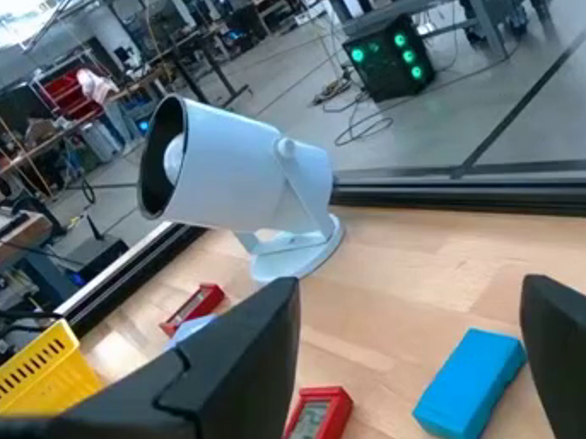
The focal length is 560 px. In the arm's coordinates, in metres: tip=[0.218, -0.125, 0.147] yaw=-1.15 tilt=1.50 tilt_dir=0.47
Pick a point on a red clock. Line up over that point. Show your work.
Red clock: at (323, 407)
Spot straight below the gripper: below the image
Error right in the image ≈ -0.124 m
Error up in the image ≈ 0.158 m
Image right, in the arm's axes = (cos(yaw), sin(yaw)) = (cos(-1.15), sin(-1.15)) = (0.408, -0.913)
Image up, in the arm's axes = (-sin(yaw), cos(yaw)) = (0.913, 0.408)
Move = error right × image right + error up × image up = -0.124 × (0.408, -0.913) + 0.158 × (0.913, 0.408) = (0.094, 0.178) m
Target = tip + move = (0.218, -0.125) + (0.094, 0.178) = (0.312, 0.053) m
Distance to move = √(0.094² + 0.178²) = 0.201 m
Lined up before moving (within 0.02 m)? 0.201 ≥ 0.02, so no
